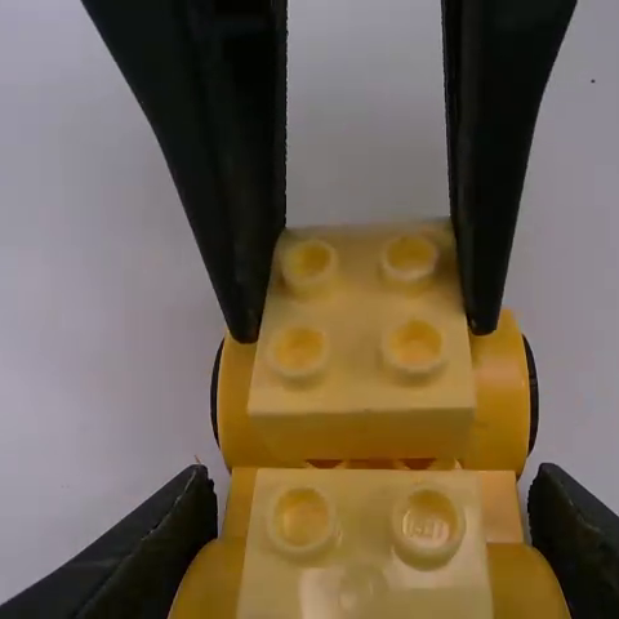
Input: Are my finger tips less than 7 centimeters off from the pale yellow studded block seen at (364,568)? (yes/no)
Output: yes
